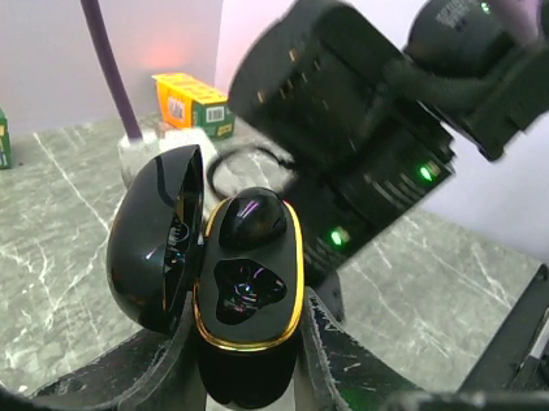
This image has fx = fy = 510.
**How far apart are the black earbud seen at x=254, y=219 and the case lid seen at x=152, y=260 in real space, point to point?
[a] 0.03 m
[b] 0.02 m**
a

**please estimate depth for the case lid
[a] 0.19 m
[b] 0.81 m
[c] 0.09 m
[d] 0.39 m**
c

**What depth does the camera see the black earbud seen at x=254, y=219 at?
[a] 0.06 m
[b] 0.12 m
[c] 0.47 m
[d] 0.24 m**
b

